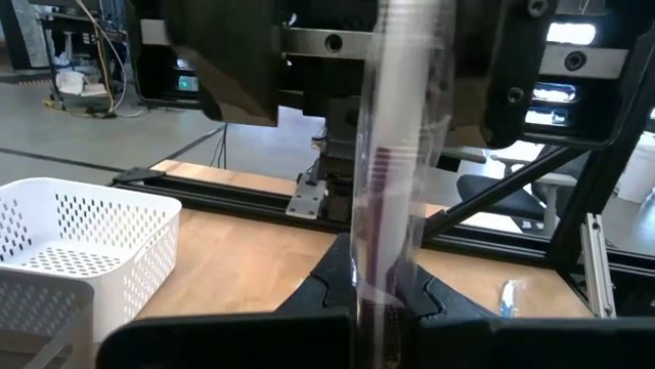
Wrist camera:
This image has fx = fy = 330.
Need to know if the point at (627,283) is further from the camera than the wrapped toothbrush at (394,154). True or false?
true
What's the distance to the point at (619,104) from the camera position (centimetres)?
11.2 cm, roughly.
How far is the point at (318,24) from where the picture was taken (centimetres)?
About 12.5 cm from the camera.
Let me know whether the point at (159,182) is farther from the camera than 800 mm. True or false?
false
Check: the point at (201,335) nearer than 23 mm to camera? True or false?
false
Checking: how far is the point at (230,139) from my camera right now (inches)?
138.5 in, roughly.
